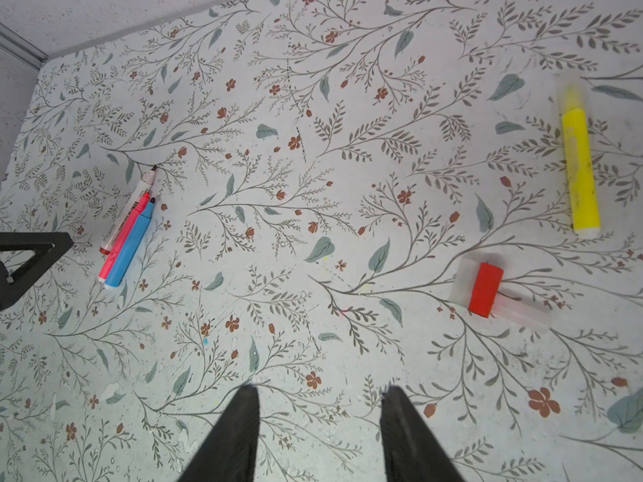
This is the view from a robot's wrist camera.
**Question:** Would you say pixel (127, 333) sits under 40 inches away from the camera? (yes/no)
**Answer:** Yes

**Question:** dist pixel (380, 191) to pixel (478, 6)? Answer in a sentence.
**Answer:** The segment joining pixel (380, 191) and pixel (478, 6) has a length of 8.1 inches.

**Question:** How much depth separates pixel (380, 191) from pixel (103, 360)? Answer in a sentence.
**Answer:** Pixel (103, 360) is farther from the camera than pixel (380, 191) by 3.4 inches.

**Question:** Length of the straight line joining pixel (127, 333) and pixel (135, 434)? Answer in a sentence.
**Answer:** The real-world distance between pixel (127, 333) and pixel (135, 434) is approximately 4.1 inches.

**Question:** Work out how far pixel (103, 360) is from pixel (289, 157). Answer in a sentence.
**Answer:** The distance of pixel (103, 360) from pixel (289, 157) is about 13.0 inches.

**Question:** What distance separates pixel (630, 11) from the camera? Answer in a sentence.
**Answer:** The distance from the camera to pixel (630, 11) is 10.1 inches.

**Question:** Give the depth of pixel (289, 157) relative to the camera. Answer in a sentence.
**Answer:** In this image, the depth of pixel (289, 157) is roughly 13.9 inches.

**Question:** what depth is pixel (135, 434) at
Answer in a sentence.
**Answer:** Pixel (135, 434) appears at a camera distance of 13.9 inches.

